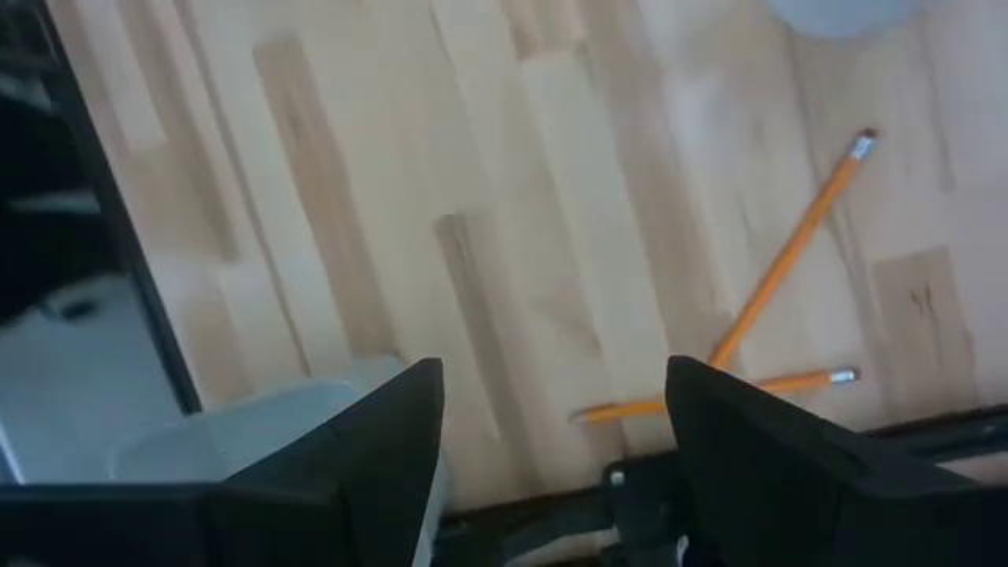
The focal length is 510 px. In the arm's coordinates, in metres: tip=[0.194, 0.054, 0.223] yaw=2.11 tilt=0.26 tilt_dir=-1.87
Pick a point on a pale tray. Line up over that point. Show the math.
Pale tray: pixel (237, 449)
Going straight down, the gripper lands at: (587, 253)
Error right in the image ≈ -0.273 m
Error up in the image ≈ -0.163 m
Image right, in the arm's axes = (cos(yaw), sin(yaw)) = (cos(2.11), sin(2.11)) = (-0.513, 0.858)
Image up, in the arm's axes = (-sin(yaw), cos(yaw)) = (-0.858, -0.513)
Move = error right × image right + error up × image up = -0.273 × (-0.513, 0.858) + (-0.163) × (-0.858, -0.513) = (0.280, -0.151) m
New position = tip + move = (0.194, 0.054) + (0.280, -0.151) = (0.474, -0.097) m
Length of the move = √(0.280² + (-0.151)²) = 0.318 m
Lined up to begin with (within 0.02 m)? 0.318 ≥ 0.02, so no
